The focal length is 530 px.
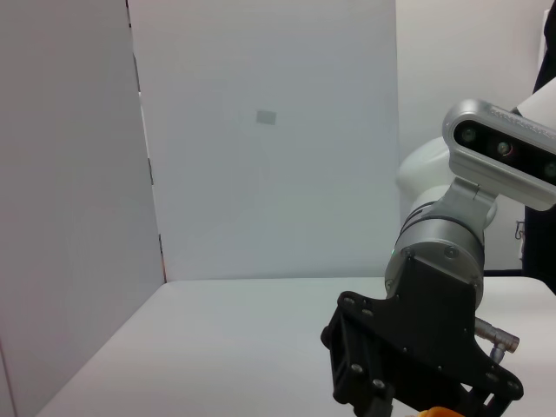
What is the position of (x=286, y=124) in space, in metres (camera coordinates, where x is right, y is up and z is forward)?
(0.022, 0.134, 0.821)

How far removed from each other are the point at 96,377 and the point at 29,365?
98 mm

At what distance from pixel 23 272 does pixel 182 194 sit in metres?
0.358

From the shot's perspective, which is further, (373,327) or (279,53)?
(279,53)

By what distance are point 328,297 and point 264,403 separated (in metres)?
0.267

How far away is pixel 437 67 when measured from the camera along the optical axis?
1547 mm

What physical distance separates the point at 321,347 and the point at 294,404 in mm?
116

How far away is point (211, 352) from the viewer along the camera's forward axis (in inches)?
25.87

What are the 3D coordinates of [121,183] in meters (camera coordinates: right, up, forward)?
(-0.218, 0.039, 0.765)

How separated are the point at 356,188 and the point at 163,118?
0.326m

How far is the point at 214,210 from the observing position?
87.2cm

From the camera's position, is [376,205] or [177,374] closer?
[177,374]

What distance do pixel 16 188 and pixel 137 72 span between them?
35.4 centimetres

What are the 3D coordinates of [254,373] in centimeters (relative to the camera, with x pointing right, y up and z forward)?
(-2.0, -18.5, 60.3)

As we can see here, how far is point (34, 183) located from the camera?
0.567 meters

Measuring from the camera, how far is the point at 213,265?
0.896m

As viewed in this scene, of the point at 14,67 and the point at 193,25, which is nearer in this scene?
the point at 14,67

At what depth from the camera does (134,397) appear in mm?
577

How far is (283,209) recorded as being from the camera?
0.856m

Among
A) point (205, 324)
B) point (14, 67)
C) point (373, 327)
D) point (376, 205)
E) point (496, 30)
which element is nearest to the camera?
point (373, 327)

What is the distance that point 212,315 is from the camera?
2.500ft

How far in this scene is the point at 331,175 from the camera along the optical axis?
83.3cm

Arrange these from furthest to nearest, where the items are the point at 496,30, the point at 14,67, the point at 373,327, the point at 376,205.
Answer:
the point at 496,30 → the point at 376,205 → the point at 14,67 → the point at 373,327
